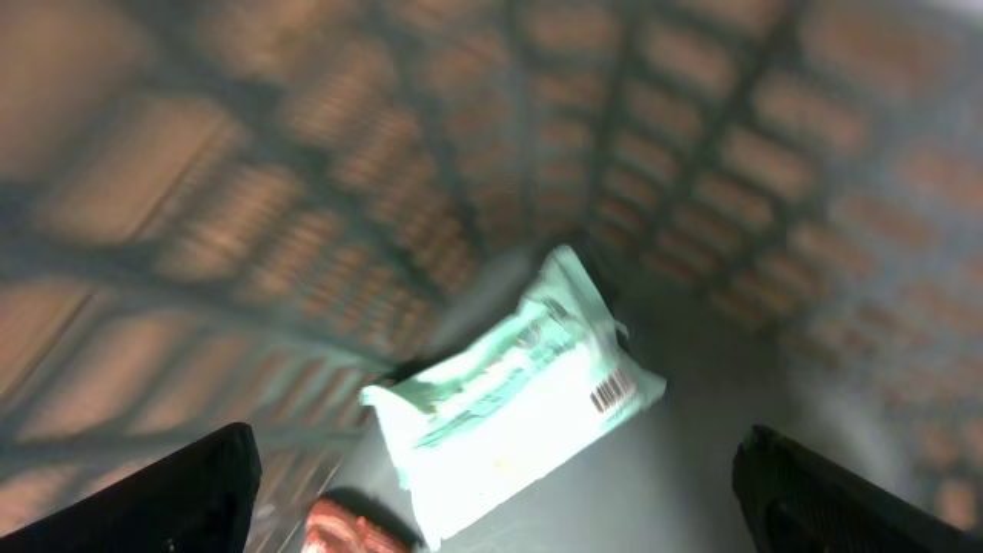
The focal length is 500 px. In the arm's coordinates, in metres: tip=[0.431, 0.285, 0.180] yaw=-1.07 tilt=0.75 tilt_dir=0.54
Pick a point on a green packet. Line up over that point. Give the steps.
Green packet: at (489, 420)
Where the gripper would land: (504, 438)
Offset right in the picture ≈ -0.007 m
Offset up in the picture ≈ 0.008 m
Picture right, in the arm's axes = (cos(yaw), sin(yaw)) = (cos(-1.07), sin(-1.07)) = (0.480, -0.877)
Picture up, in the arm's axes = (-sin(yaw), cos(yaw)) = (0.877, 0.480)
Move = offset right × picture right + offset up × picture up = -0.007 × (0.480, -0.877) + 0.008 × (0.877, 0.480) = (0.004, 0.010) m
Goal = tip + move = (0.431, 0.285) + (0.004, 0.010) = (0.435, 0.295) m
Distance to move = √(0.004² + 0.010²) = 0.011 m
Lined up already (within 0.02 m)? 0.011 < 0.02, so yes
